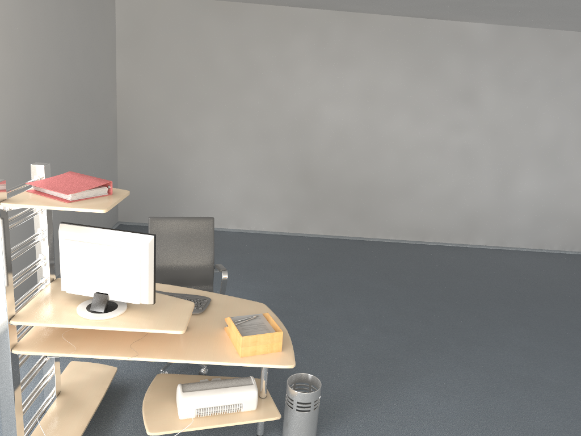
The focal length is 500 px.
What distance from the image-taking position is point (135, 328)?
244 cm

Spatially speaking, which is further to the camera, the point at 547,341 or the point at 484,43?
the point at 484,43

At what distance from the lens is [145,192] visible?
6906mm

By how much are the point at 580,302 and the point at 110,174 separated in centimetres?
580

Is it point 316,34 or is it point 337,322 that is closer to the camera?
point 337,322

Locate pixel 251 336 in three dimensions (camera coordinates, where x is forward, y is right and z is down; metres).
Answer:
(2.54, -0.20, 0.60)

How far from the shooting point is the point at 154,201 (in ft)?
22.8

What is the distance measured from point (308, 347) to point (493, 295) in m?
2.51

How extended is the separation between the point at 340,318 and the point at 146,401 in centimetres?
224

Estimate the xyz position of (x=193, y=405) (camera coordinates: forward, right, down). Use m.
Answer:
(2.71, -0.52, 1.01)

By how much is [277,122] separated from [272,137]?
0.22 meters

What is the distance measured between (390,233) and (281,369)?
3798mm

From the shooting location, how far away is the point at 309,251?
255 inches

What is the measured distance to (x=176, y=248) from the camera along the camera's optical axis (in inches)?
148

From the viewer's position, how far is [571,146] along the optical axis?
689cm

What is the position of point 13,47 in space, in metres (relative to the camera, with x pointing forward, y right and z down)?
(3.92, -2.16, -1.33)

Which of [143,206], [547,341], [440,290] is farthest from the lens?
[143,206]

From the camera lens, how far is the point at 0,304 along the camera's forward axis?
7.83ft

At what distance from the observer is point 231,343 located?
268cm

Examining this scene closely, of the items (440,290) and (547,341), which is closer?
(547,341)

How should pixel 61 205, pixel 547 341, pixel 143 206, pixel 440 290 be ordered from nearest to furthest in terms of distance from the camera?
1. pixel 61 205
2. pixel 547 341
3. pixel 440 290
4. pixel 143 206

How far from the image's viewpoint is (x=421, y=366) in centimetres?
399

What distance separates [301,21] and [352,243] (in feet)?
9.80
